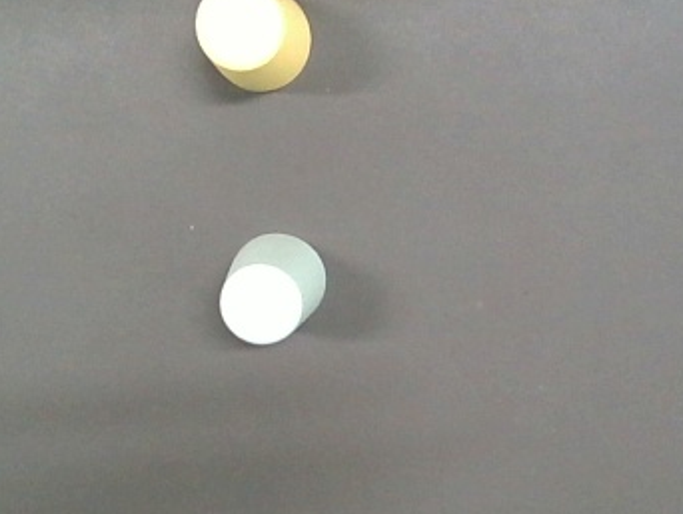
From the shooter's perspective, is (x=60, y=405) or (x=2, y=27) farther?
(x=60, y=405)

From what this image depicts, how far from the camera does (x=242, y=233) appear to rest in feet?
1.99

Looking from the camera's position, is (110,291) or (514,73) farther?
(110,291)

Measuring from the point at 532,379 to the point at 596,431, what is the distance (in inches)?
2.74

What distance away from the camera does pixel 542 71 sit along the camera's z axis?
1.878 ft

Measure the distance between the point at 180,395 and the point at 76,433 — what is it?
0.309ft

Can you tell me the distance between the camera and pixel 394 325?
2.005 ft

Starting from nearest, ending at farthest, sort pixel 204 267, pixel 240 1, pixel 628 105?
pixel 240 1 → pixel 628 105 → pixel 204 267

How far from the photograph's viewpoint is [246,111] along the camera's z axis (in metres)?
0.59

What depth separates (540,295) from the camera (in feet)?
1.97

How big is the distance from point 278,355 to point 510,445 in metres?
0.20

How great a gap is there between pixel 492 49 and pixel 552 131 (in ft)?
0.25

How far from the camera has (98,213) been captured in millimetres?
611

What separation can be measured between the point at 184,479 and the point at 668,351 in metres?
0.41

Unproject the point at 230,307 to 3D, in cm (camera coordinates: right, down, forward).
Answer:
(-7.4, 3.4, 52.7)

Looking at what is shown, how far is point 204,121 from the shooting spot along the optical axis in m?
0.59

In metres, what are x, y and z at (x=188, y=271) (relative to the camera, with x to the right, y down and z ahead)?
(-0.119, 0.011, 0.614)

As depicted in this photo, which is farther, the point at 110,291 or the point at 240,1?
the point at 110,291

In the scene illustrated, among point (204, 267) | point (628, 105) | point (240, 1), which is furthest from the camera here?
point (204, 267)

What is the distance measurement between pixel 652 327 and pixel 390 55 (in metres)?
0.29

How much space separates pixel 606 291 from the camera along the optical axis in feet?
1.96

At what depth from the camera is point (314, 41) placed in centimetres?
58.0

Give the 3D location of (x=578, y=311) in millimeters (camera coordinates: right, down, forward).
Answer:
(187, 43, 600)
